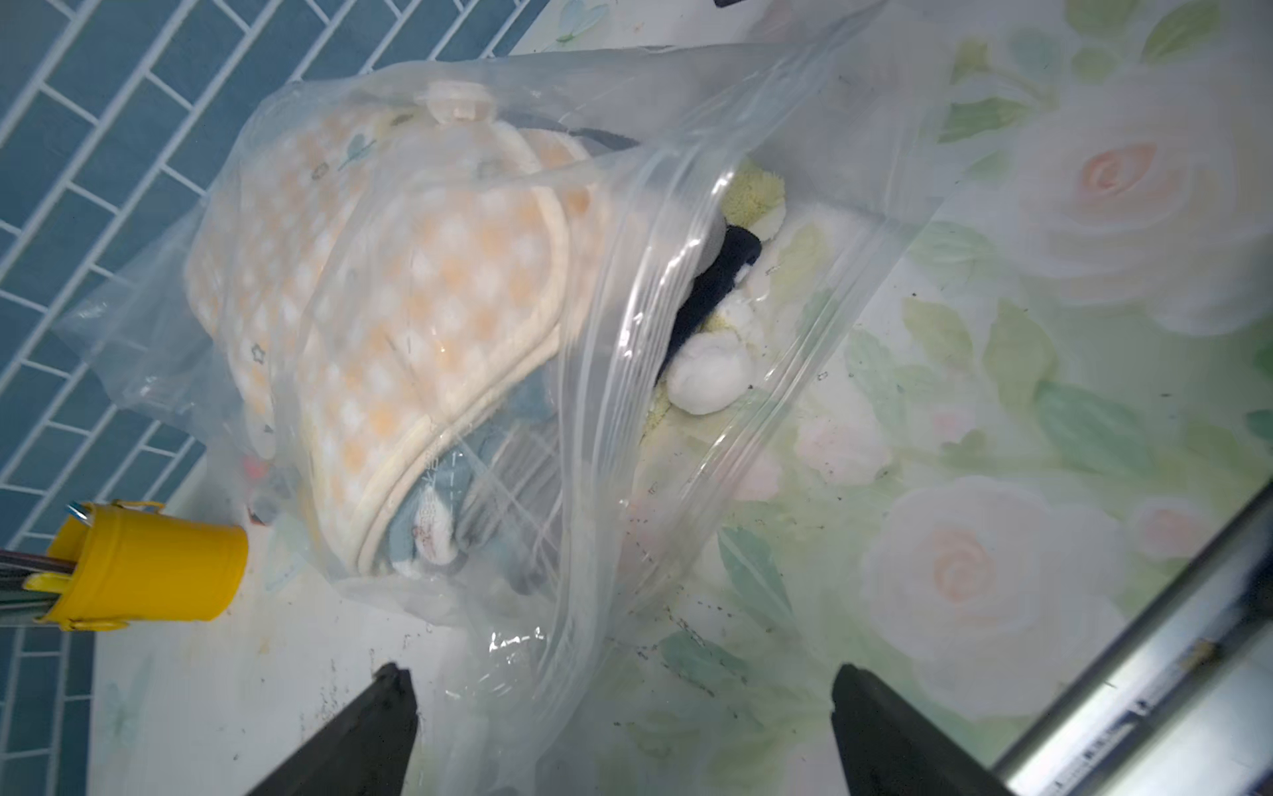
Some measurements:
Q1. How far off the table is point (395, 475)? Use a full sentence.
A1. Relative to the table, the height of point (395, 475) is 4.6 in.

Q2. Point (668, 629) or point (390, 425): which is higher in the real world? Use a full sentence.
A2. Of point (668, 629) and point (390, 425), point (390, 425) is higher.

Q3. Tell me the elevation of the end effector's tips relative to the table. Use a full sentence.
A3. The tool tip's height over the table is 6.2 in.

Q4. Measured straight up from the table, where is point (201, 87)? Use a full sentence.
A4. Measured up from the table, point (201, 87) is at 6.7 in.

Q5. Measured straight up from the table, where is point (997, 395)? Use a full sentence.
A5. Measured up from the table, point (997, 395) is at 0.0 in.

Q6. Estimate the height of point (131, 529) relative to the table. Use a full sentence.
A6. Measured up from the table, point (131, 529) is at 3.5 in.

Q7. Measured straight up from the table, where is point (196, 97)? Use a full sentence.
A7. Point (196, 97) is 6.6 in above the table.

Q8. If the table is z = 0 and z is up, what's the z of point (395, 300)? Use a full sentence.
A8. Measured up from the table, point (395, 300) is at 5.4 in.

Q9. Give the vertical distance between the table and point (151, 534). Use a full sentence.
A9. Measured up from the table, point (151, 534) is at 2.9 in.

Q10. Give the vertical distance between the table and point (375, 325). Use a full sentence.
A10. Relative to the table, the height of point (375, 325) is 5.4 in.

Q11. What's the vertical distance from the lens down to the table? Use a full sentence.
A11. The camera is 10.0 in above the table.

